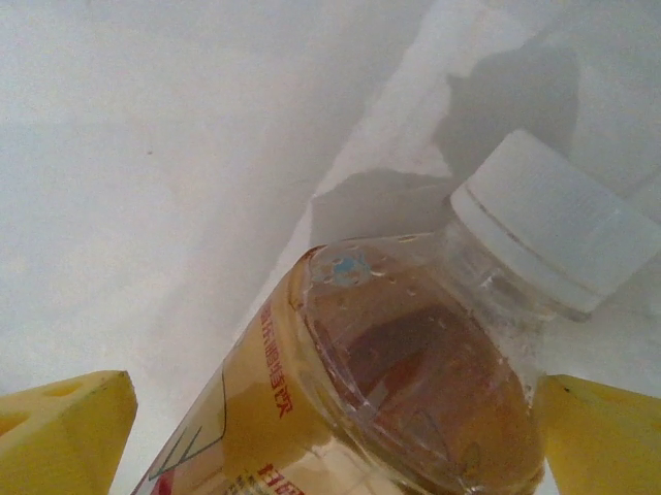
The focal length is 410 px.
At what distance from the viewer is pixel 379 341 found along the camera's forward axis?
0.08m

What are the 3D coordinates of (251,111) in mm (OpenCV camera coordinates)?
(-23, -40, 119)

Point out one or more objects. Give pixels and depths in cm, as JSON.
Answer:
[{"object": "brown white-capped bottle", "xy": [392, 392], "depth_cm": 7.0}]

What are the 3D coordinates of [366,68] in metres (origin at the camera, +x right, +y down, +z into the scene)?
(0.010, -0.046, 0.104)

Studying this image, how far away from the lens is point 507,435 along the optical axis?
0.08m

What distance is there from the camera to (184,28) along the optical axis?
0.390ft

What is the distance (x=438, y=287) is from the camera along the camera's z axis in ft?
0.30

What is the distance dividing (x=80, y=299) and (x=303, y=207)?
12.0cm

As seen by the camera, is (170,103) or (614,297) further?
(170,103)

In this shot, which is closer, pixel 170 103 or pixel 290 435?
pixel 290 435

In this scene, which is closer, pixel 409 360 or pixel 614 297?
pixel 409 360

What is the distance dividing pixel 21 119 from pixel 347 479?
17.5 centimetres

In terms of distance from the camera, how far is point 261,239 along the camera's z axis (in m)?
0.13

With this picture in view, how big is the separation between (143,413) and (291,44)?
0.17 m

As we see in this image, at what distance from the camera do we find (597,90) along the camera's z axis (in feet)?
0.29

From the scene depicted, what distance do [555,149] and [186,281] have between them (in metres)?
0.12

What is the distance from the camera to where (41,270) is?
180 millimetres

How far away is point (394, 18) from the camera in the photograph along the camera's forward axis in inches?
3.86
